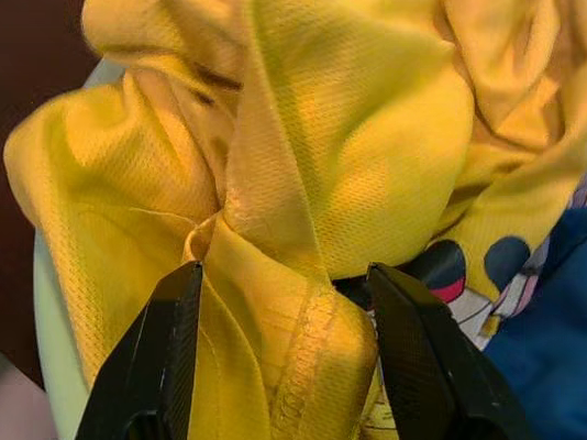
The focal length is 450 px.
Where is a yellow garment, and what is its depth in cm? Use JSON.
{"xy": [311, 121], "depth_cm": 10.7}
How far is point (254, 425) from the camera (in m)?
0.105
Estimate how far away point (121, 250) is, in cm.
12.6
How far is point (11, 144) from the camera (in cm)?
11.4
